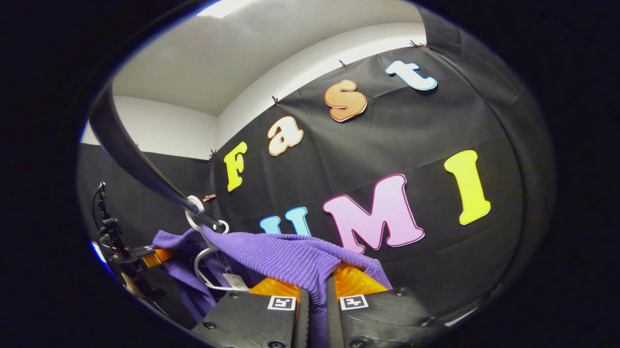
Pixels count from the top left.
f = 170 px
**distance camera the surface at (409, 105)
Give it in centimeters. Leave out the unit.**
49.8

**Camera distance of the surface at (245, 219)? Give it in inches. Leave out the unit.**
34.0

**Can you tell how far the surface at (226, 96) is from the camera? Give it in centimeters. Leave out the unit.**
184.5

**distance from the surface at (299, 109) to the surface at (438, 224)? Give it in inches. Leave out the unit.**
34.0

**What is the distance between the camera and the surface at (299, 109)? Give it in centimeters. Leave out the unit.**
80.3

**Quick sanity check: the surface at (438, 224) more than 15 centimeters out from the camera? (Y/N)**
Y

